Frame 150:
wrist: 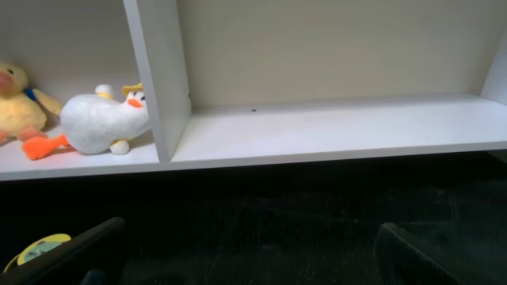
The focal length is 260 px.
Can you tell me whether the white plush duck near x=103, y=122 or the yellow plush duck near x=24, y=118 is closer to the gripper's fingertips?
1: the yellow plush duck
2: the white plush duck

2

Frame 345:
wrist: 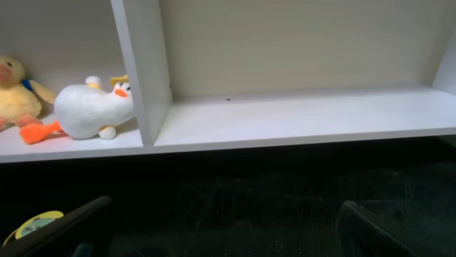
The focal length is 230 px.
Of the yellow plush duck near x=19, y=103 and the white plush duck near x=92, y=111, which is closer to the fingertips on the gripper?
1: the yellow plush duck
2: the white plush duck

2

